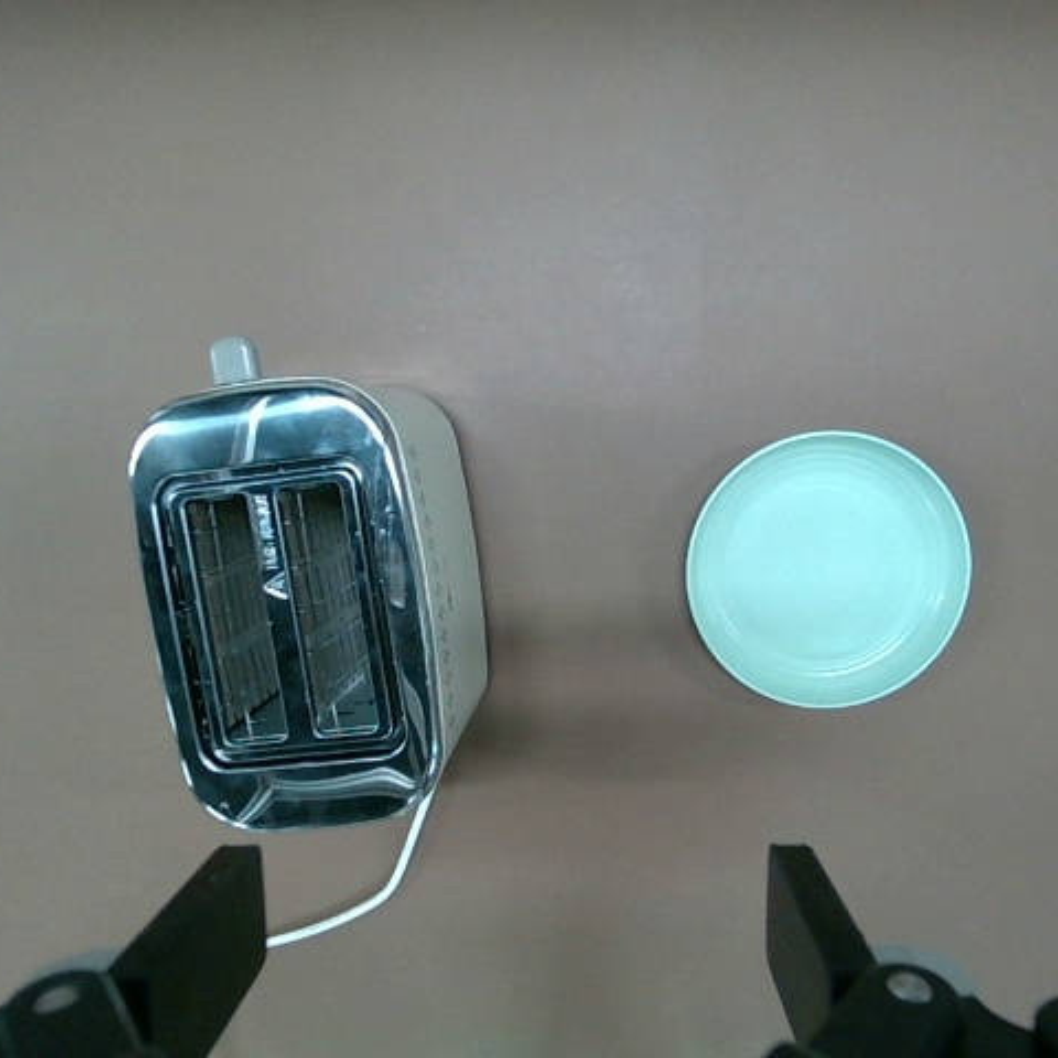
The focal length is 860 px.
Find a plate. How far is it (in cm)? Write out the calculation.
Location: (827, 571)
Endpoints: (686, 570), (970, 570)
Size in pixels = 970 - 686 = 284 px
Real size: about 19.9 cm
Depth = focal length * real size / size in pixels = 860 * 19.9 / 284 = 60.3 cm
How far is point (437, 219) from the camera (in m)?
0.602
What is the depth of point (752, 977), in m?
0.670
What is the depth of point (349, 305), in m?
0.614
